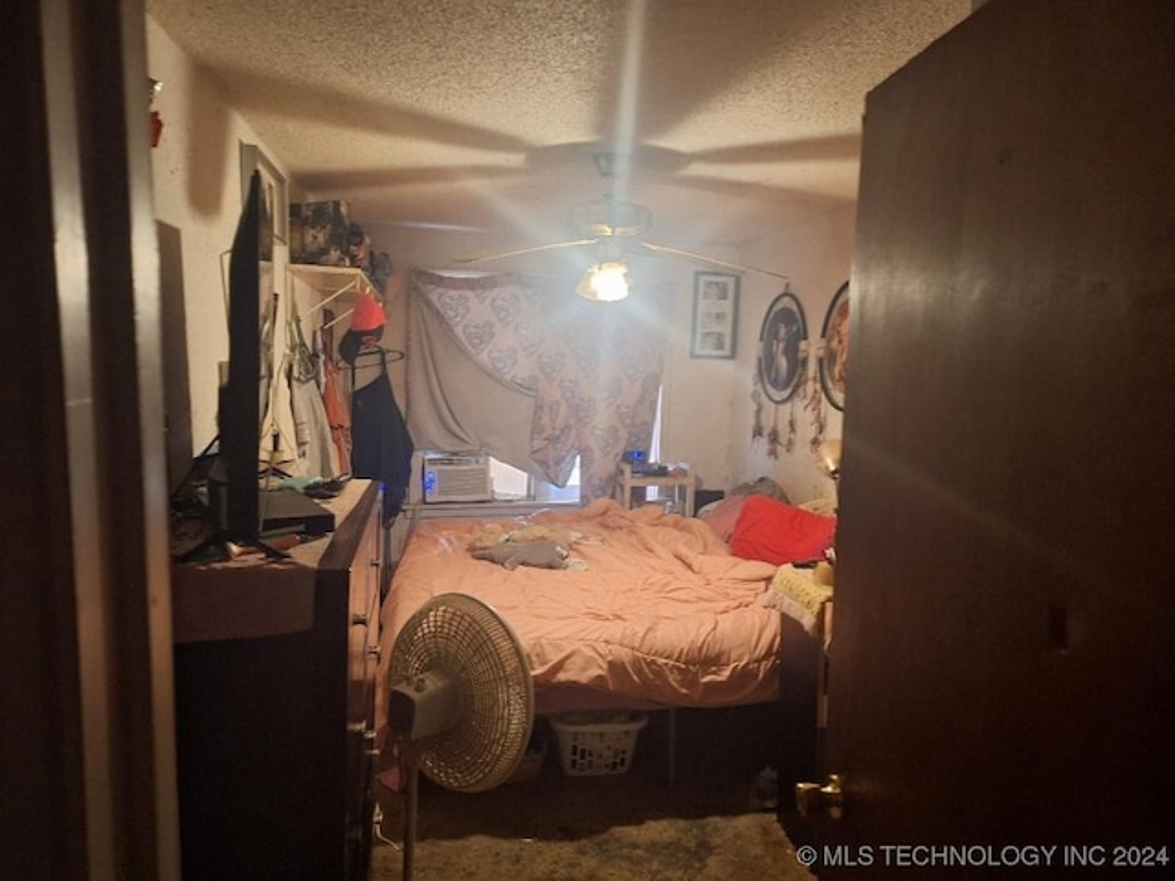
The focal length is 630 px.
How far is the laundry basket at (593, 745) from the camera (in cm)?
234.6
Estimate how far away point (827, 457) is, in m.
2.02
